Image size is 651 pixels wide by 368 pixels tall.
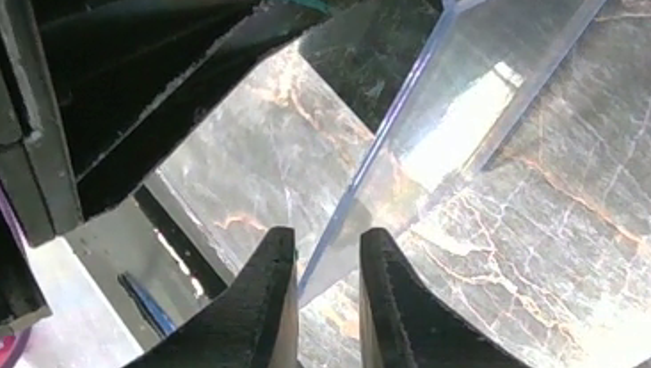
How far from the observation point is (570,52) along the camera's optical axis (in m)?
0.154

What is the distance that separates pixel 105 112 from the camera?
13.1cm

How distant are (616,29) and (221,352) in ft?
0.329

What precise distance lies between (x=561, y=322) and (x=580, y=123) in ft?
0.184

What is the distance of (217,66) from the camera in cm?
15.2

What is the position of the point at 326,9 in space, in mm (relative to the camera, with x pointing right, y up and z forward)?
(0, 36, 158)

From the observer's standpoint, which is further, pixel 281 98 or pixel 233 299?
pixel 281 98

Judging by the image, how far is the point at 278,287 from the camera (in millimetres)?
109

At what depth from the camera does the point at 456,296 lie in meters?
0.217

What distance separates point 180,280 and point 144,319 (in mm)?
59

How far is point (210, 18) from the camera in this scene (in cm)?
13.6

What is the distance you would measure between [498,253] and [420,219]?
0.025m

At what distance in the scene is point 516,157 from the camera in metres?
0.178

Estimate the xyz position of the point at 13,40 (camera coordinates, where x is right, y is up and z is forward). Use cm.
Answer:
(-3.5, 1.6, 8.6)

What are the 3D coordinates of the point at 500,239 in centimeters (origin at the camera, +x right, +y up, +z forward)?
(4.4, -1.4, 19.4)

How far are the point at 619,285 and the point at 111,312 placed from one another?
352mm

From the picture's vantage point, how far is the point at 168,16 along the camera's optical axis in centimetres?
12.7

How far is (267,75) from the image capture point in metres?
0.239

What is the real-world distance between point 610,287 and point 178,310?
25.5 centimetres
